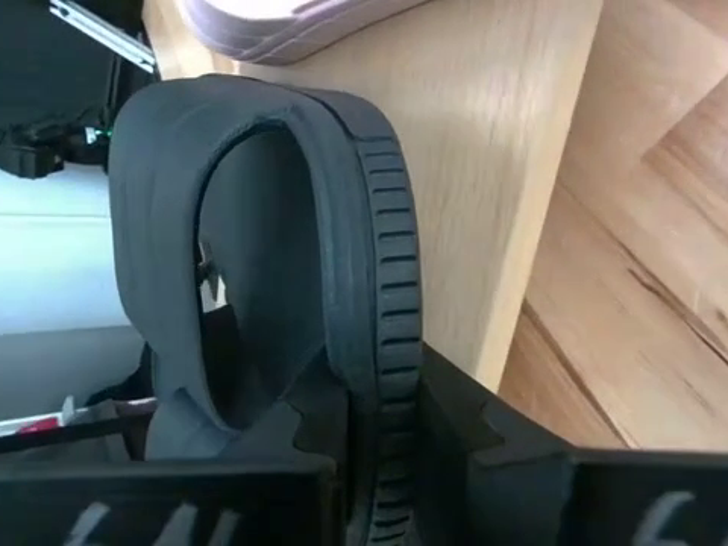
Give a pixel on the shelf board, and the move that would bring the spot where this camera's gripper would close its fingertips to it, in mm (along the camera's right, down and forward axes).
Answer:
(517, 167), offset (36, -45, 17)

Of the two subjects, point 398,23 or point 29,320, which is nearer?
point 398,23

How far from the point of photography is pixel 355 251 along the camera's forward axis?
8.6cm

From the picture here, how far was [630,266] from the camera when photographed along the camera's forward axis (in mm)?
150

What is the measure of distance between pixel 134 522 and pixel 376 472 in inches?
2.27

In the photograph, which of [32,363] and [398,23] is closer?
[398,23]

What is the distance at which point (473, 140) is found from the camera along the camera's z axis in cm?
13.8

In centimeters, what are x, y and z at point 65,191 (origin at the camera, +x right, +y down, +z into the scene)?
(-197.7, -53.8, 310.7)

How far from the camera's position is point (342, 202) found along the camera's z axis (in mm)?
87

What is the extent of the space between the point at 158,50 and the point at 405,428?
25.31 inches

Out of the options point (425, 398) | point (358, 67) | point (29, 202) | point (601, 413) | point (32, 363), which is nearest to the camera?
point (425, 398)

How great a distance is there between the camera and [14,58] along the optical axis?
663 mm

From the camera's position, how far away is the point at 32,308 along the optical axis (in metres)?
3.23

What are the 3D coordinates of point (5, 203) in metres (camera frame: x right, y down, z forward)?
(-2.255, -0.434, 2.909)

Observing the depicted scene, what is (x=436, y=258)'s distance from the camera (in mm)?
150

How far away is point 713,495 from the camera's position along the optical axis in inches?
1.45

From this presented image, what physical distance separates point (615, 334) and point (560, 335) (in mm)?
18

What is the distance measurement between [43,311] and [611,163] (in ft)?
12.82
